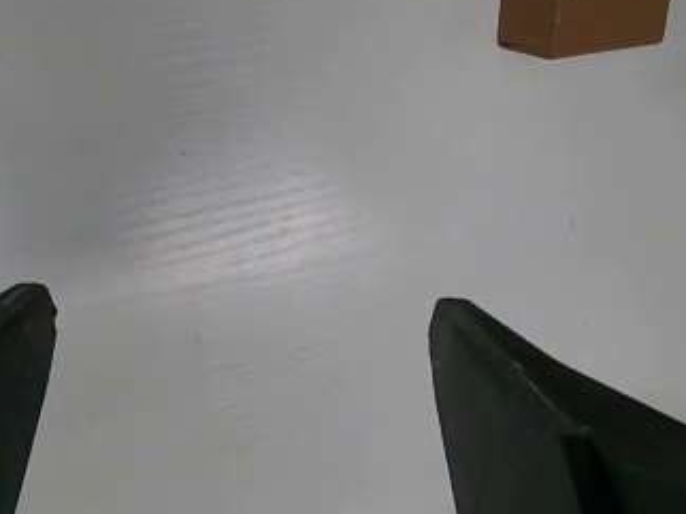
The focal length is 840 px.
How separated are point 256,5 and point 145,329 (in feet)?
0.39

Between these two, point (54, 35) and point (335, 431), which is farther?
point (335, 431)

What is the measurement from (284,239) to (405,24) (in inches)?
3.54

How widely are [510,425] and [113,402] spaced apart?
0.734 ft

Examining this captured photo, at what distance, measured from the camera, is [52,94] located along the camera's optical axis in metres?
0.24

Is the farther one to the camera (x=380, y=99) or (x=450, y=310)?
(x=380, y=99)

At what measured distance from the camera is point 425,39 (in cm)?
31.0

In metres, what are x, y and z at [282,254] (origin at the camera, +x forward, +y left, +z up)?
(0.313, 0.023, 0.001)

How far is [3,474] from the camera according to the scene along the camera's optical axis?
0.401ft

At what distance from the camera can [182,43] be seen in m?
0.26

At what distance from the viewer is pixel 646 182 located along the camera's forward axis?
41.0 centimetres

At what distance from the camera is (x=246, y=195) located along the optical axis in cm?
29.5

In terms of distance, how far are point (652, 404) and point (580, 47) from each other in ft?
0.83

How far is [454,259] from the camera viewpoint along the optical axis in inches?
14.22

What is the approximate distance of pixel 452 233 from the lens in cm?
35.5

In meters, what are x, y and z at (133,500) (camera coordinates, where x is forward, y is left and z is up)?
(0.319, 0.081, -0.093)

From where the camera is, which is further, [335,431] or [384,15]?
[335,431]

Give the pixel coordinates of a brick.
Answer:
(586,11)
